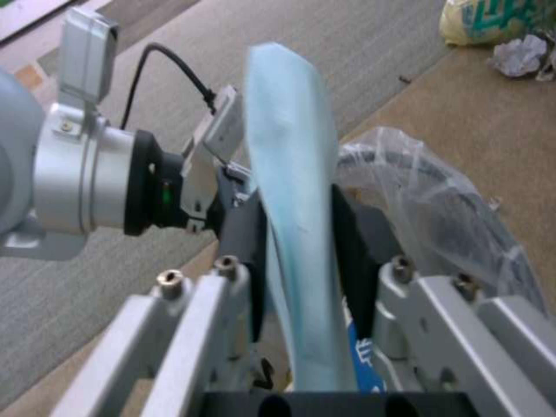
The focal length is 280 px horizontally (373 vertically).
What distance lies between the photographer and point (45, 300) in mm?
853

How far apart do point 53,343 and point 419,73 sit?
1242 millimetres

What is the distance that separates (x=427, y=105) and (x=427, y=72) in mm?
139

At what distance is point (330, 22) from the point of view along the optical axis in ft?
4.370

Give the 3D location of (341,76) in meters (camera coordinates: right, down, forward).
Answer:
(0.237, -0.373, 1.053)

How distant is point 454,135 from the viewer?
71.5cm

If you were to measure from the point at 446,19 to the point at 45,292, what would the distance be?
1.434 meters

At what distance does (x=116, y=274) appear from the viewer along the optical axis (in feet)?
2.697

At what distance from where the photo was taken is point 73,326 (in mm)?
769

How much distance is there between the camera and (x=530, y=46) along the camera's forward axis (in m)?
0.729

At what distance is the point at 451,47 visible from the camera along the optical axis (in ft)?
3.039

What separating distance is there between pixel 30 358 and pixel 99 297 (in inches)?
8.00

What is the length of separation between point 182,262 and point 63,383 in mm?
342

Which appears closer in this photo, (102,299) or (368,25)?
(102,299)

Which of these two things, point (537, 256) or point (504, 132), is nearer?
point (537, 256)

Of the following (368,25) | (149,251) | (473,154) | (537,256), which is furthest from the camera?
(368,25)

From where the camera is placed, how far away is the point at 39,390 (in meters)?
0.691

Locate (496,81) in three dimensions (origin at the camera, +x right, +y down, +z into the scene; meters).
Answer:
(0.601, -0.264, 0.770)

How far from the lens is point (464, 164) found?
2.148 feet

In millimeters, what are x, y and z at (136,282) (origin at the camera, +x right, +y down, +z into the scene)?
(-398, 155, 781)

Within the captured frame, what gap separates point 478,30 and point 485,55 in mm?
62

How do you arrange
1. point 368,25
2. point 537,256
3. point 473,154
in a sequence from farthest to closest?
1. point 368,25
2. point 473,154
3. point 537,256

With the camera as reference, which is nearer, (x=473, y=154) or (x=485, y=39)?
(x=473, y=154)
